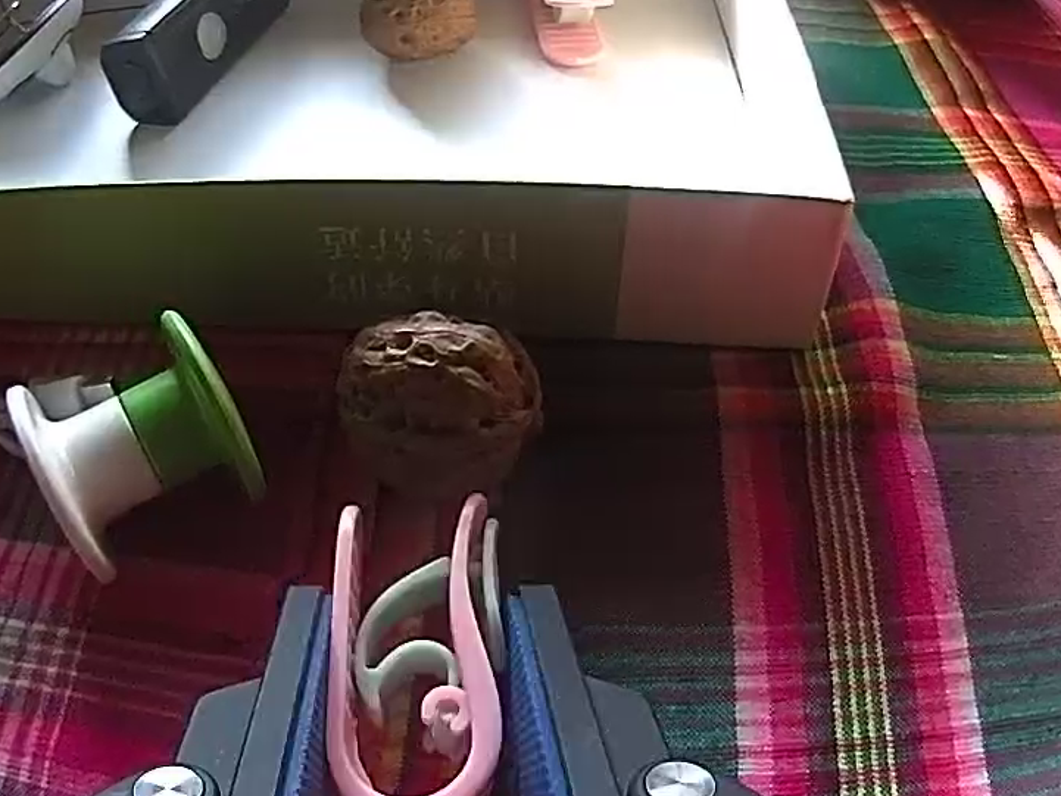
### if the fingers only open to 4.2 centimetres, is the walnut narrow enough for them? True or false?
true

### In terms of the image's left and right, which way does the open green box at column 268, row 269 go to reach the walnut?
right

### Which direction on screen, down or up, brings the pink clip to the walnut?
up

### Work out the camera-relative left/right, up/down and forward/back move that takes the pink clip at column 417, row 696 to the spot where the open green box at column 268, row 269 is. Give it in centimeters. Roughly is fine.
left: 3 centimetres, up: 6 centimetres and forward: 4 centimetres

